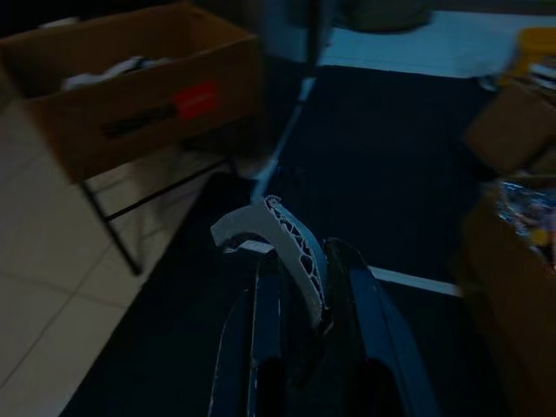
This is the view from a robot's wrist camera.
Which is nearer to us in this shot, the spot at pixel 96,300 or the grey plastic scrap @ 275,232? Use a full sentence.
Measured from the camera, the closer of the spot at pixel 96,300 and the grey plastic scrap @ 275,232 is the grey plastic scrap @ 275,232.

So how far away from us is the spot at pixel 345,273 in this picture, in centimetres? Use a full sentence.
The spot at pixel 345,273 is at a depth of 8.1cm.

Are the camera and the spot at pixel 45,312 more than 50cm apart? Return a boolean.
True

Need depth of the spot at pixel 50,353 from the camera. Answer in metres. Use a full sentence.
The spot at pixel 50,353 is at a depth of 0.841m.

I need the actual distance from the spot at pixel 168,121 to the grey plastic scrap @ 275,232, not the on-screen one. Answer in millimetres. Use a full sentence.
As the crow flies, the spot at pixel 168,121 to the grey plastic scrap @ 275,232 is 677mm.

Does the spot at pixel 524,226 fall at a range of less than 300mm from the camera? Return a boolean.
False

